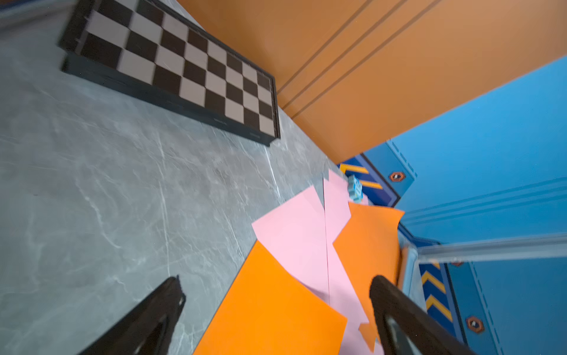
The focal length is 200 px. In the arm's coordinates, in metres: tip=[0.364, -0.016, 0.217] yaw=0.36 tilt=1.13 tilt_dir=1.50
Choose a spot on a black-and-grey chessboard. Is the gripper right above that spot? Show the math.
Black-and-grey chessboard: at (172, 71)
Where the gripper would land: (161, 288)
Offset right in the picture ≈ -0.061 m (measured parallel to the ground, though from here the point appears right of the landing spot)
Offset up in the picture ≈ 0.258 m
Picture right, in the arm's axes = (cos(yaw), sin(yaw)) = (cos(0.36), sin(0.36)) = (0.936, 0.352)
Picture up, in the arm's axes = (-sin(yaw), cos(yaw)) = (-0.352, 0.936)
Move = offset right * picture right + offset up * picture up = -0.061 * (0.936, 0.352) + 0.258 * (-0.352, 0.936) = (-0.148, 0.220) m
New position = tip + move = (0.364, -0.016) + (-0.148, 0.220) = (0.216, 0.204) m
Length of the move = sqrt((-0.148)^2 + 0.220^2) = 0.265 m
Lined up (within 0.02 m)? 0.265 >= 0.02, so no
